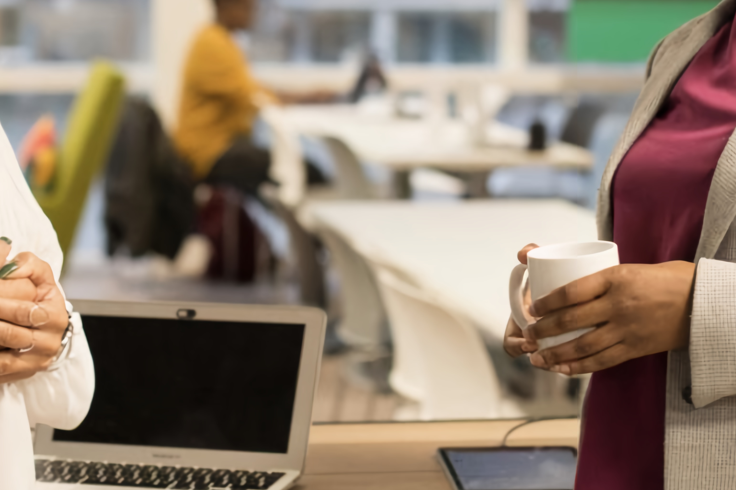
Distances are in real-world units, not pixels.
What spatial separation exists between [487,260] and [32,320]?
262 cm

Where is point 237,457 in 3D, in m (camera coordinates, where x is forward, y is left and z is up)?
(1.85, 0.15, -0.24)

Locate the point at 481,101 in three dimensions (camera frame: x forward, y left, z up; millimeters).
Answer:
(6016, -415, 528)

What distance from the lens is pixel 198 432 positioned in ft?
6.12

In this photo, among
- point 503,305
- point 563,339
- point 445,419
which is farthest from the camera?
point 503,305

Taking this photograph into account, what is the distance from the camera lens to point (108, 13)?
9.24 metres

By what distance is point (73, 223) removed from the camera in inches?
226

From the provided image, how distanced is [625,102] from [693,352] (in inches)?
308

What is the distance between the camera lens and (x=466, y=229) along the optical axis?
4311 millimetres

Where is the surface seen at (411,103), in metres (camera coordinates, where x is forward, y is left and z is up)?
(7.20, -0.19, 0.62)

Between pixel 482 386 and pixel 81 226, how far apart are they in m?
5.35

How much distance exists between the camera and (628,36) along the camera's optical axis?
957 cm

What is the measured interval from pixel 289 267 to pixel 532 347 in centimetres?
657

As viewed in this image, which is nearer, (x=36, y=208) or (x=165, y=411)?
(x=36, y=208)

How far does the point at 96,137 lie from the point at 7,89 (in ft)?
11.2

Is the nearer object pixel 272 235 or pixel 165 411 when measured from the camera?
pixel 165 411

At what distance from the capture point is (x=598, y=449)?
4.86 feet

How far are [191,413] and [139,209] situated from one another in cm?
542

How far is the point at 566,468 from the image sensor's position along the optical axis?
186 cm

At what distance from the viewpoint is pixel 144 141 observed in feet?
23.5

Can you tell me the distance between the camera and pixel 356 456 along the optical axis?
76.8 inches

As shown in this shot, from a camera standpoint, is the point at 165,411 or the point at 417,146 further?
the point at 417,146

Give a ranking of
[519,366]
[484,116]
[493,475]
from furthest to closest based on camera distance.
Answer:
1. [484,116]
2. [519,366]
3. [493,475]
